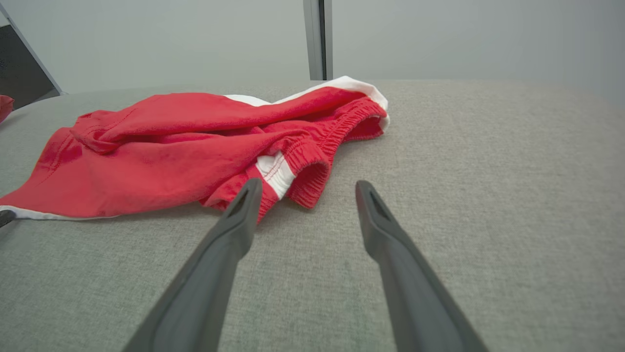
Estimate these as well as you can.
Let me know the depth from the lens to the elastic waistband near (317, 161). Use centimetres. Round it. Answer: Looks like 14 centimetres.
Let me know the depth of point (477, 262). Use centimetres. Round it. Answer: Looks like 14 centimetres.
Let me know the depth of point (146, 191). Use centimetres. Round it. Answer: Looks like 17 centimetres.
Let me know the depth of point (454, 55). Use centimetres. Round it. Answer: Looks like 56 centimetres.
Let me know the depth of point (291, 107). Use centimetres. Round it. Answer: Looks like 22 centimetres.
